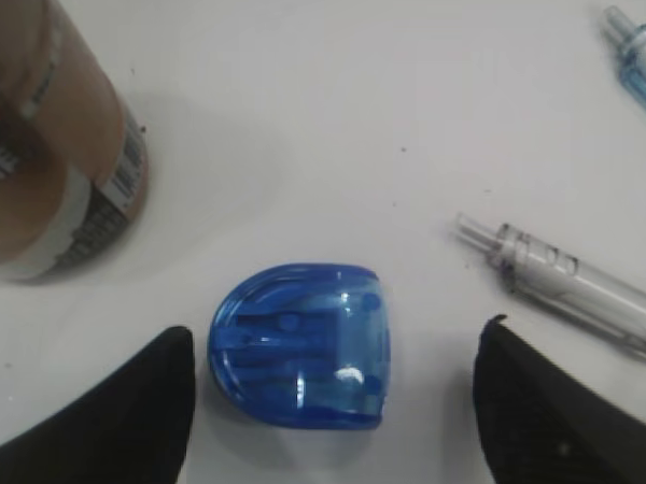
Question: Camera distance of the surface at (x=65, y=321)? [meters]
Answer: 0.141

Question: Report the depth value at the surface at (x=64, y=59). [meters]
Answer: 0.102

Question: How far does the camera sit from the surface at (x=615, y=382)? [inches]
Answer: 5.1

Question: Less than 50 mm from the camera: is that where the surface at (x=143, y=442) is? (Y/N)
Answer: N

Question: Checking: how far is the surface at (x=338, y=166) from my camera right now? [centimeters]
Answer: 15.2

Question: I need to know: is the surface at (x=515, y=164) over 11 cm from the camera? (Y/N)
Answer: Y

